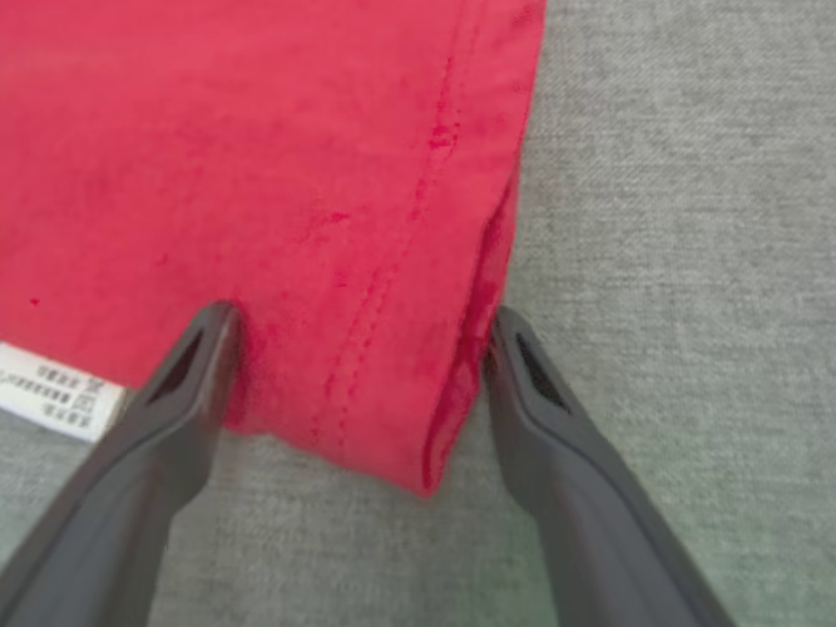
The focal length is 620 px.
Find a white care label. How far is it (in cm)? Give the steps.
Position in the image: (48, 390)
Opposite edges: (35, 424), (58, 363)
Apparent span = √((58 − 35)² + (424 − 363)²) = 65 px
Real span ≈ 1.1 cm
Depth = focal length × real span / apparent span = 620 × 1.1 / 65 = 10.5 cm
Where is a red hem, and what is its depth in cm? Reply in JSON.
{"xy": [411, 210], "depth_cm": 11.1}
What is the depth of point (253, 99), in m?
0.12
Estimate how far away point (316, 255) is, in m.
0.11
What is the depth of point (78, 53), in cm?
13.3
